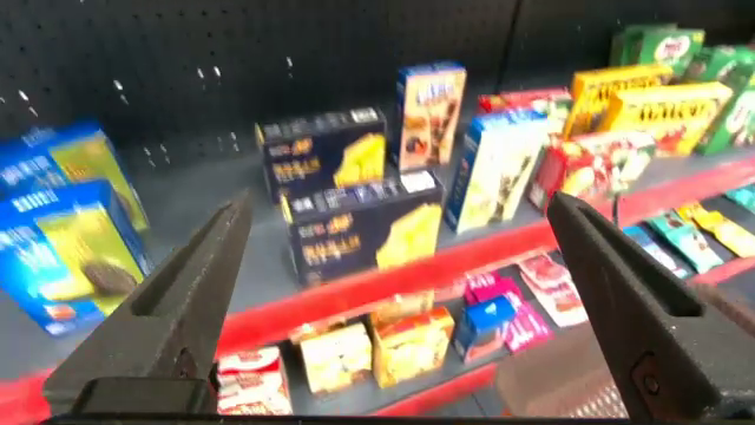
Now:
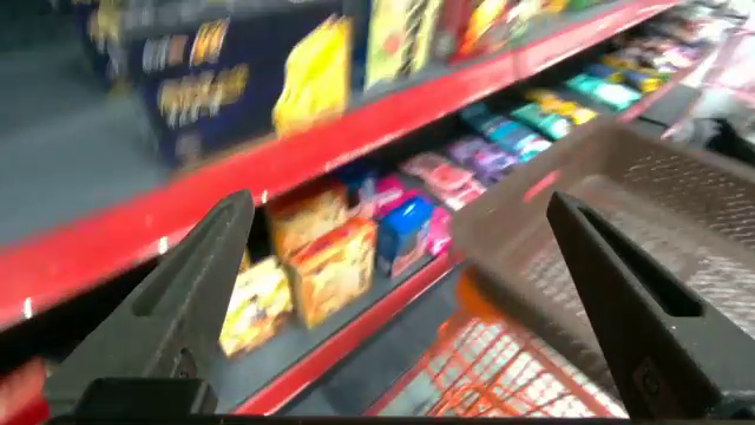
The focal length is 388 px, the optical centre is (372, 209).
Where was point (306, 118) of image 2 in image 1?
[401, 258]
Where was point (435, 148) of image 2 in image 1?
hidden
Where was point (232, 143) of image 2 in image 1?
[345, 274]
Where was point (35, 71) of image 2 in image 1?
[236, 182]
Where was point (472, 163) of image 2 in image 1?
hidden
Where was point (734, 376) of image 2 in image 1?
on the gripper
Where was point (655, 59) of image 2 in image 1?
out of view
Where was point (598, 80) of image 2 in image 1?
[747, 202]
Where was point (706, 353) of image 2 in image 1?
on the gripper
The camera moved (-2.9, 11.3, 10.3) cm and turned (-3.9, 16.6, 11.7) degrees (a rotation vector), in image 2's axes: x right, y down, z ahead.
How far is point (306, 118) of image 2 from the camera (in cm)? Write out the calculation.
Same point in image 1: (401, 258)
Lens distortion: small
Corrected for the turn = (401, 258) rotated by (3.9, -16.6, -11.7) degrees = (295, 237)
Shift in y = 237 - 118 = 119 px
Pixels from centre = 237 - 209 = 28 px
Depth = (focal length * move down - pixels from centre * move ahead) / shift = (388 * 11.3 - 28 * 10.3) / 119 = (4384.4 - 288.4) / 119 = 4096 / 119 = 34.4 cm
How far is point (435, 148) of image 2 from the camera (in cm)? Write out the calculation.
Same point in image 1: hidden, so can't triangulate
Depth by eye ~ 103.1 cm
